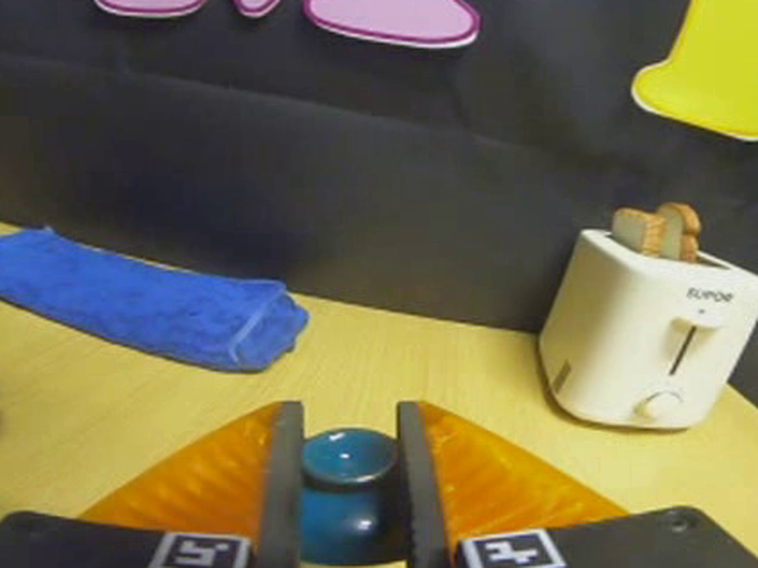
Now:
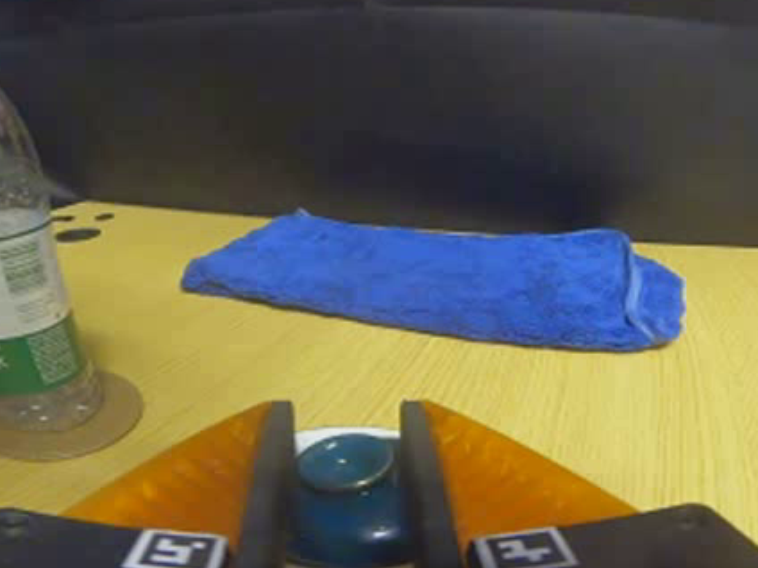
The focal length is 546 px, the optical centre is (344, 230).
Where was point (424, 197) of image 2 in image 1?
[133, 232]
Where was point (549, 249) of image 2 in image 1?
[218, 288]
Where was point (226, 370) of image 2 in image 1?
out of view
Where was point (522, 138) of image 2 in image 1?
[213, 195]
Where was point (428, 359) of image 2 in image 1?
[63, 349]
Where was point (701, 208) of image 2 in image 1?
[369, 275]
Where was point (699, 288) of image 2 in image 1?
[325, 336]
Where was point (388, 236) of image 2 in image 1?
[95, 259]
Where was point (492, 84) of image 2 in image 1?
[196, 147]
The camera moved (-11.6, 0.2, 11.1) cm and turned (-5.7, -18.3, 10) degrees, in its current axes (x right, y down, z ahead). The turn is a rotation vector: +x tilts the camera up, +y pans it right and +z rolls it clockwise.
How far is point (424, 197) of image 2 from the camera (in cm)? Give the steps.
In image 1: (133, 232)
Lens distortion: too large to triangulate
Depth ≈ 48.6 cm
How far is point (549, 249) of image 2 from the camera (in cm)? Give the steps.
In image 1: (218, 288)
Lens distortion: too large to triangulate
Depth ≈ 40.9 cm
